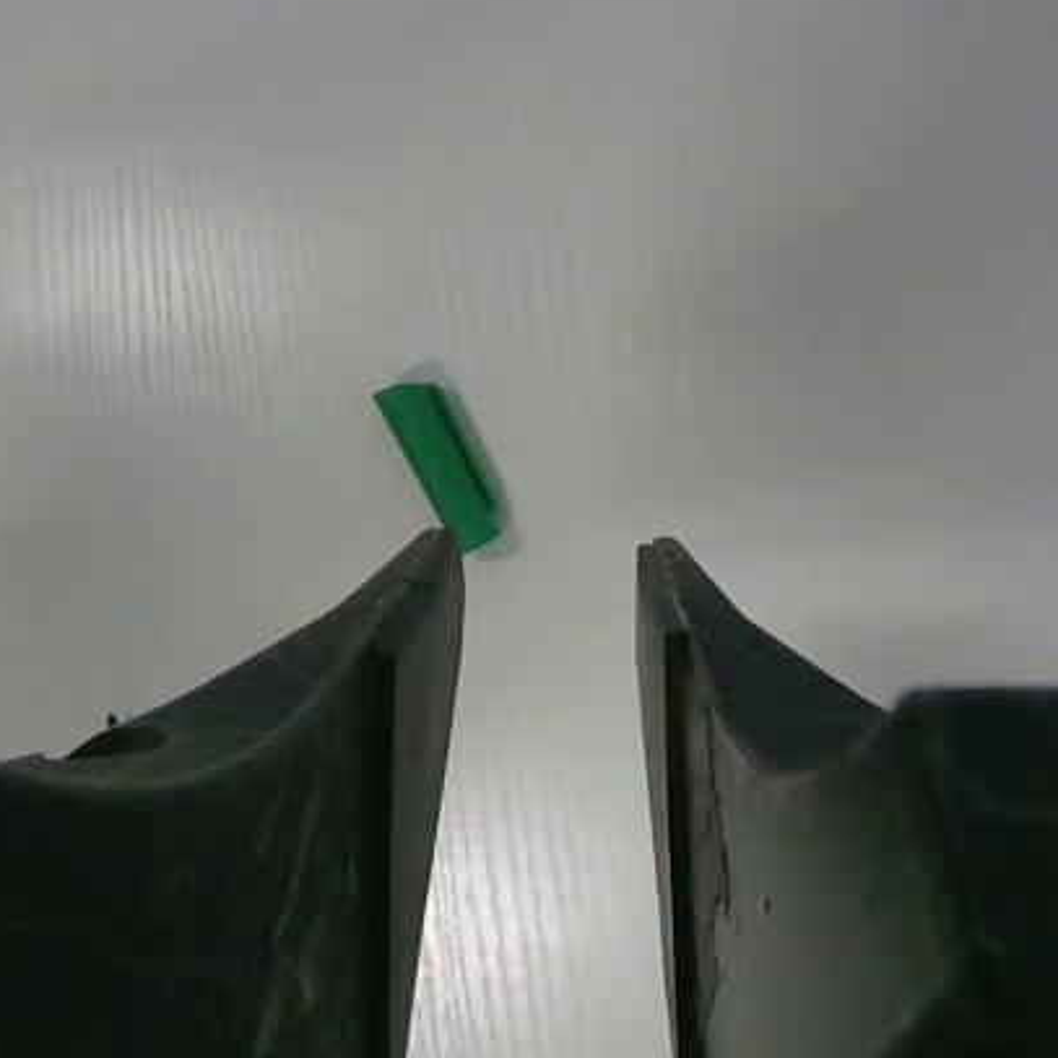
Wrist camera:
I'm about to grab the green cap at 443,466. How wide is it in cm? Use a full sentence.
The real-world width of the green cap at 443,466 is close to 1.5 cm.

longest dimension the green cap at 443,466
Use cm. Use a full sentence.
The length of the green cap at 443,466 is about 4.0 cm.

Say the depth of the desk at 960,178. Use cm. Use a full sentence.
Seen from the camera, the desk at 960,178 lies at a depth of 22.0 cm.

